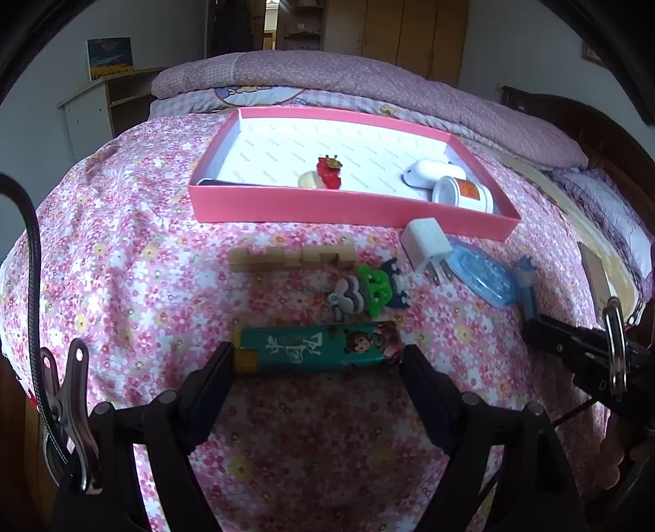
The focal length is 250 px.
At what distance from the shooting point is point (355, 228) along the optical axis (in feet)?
0.58

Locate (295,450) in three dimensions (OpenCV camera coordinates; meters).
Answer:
(-0.010, 0.079, 0.097)

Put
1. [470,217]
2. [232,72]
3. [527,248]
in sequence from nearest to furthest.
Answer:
[470,217] < [527,248] < [232,72]

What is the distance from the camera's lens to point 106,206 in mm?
177

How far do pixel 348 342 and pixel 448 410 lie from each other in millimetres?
54

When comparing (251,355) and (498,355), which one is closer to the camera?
(251,355)

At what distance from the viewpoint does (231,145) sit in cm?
23.2

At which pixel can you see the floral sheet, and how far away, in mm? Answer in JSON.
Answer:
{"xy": [143, 287], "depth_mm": 133}

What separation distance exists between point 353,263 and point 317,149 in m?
0.16

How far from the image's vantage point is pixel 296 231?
0.563 ft

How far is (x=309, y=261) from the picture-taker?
14.9 centimetres

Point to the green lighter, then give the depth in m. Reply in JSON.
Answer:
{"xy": [315, 348], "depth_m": 0.108}

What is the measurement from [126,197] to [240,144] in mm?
135

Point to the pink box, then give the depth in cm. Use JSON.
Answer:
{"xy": [348, 213], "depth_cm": 16.8}

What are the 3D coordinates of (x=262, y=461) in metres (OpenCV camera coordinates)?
(-0.025, 0.084, 0.092)

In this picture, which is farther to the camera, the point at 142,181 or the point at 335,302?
the point at 142,181

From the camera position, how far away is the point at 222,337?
12.5 cm

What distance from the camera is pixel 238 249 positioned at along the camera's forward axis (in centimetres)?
15.9

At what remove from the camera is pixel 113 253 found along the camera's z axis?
12.3cm

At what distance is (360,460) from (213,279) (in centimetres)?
12.9
